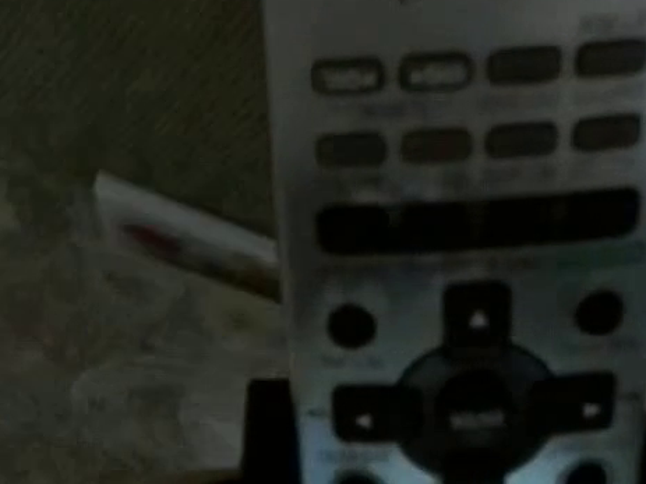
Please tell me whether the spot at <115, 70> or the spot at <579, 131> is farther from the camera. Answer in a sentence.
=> The spot at <115, 70> is more distant.
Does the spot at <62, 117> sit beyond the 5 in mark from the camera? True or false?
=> True
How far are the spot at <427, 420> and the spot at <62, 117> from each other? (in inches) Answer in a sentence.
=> I'd say 7.1 in.
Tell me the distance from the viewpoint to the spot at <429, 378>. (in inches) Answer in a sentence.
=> It's about 5.7 in away.
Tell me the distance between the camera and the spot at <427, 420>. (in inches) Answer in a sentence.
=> The spot at <427, 420> sits about 5.8 in away.
